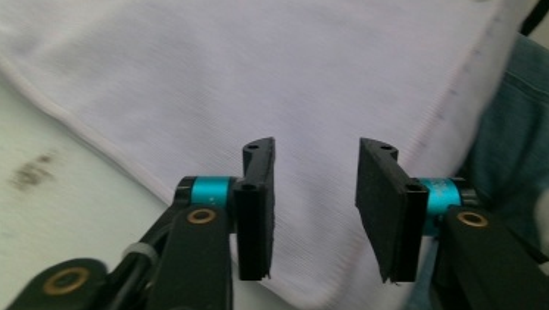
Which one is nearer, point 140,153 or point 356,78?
point 140,153

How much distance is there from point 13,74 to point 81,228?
0.442ft

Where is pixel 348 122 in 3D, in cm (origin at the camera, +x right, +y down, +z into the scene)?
(4.3, -1.9, 18.6)

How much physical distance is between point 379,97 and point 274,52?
0.261 ft

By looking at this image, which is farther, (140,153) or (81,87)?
(81,87)

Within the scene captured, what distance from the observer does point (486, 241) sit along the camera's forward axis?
2.44 inches

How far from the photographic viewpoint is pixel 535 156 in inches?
12.00

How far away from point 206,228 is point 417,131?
15.4 cm

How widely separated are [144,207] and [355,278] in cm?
10.5

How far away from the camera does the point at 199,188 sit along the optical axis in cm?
8.1

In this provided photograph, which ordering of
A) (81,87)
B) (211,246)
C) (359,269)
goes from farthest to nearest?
(81,87) > (359,269) > (211,246)

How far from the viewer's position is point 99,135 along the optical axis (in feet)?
0.608

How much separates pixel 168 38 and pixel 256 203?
0.199 metres

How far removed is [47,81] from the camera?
0.210 meters

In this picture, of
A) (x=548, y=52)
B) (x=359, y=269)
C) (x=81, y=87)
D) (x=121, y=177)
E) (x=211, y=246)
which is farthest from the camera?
(x=548, y=52)

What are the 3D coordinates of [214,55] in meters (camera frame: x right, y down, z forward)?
(-0.042, -0.070, 0.222)

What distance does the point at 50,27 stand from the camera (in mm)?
241

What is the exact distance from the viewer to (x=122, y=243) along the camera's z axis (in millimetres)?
149

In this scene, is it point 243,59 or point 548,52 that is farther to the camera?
point 548,52

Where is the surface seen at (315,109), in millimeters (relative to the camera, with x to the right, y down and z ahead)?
(25, -28, 193)

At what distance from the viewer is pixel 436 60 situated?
217 mm

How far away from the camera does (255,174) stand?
8.1 cm
